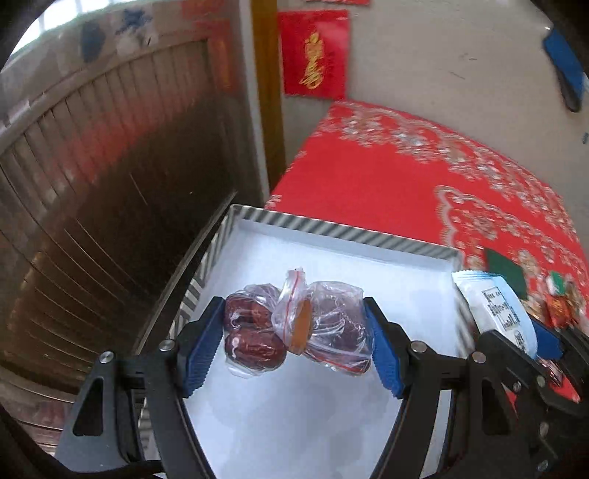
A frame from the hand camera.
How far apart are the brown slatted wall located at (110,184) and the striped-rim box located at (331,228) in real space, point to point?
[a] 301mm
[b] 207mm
[a] 301mm
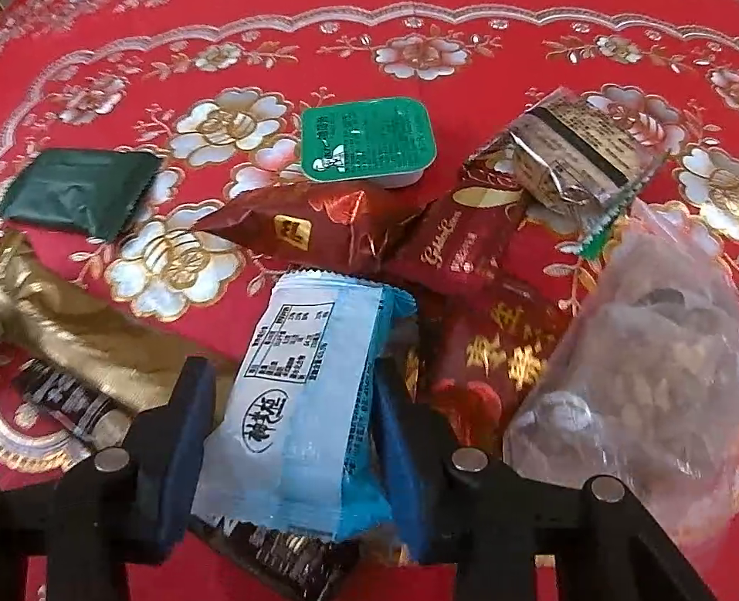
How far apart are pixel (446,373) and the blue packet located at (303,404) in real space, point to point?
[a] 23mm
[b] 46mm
[b] 46mm
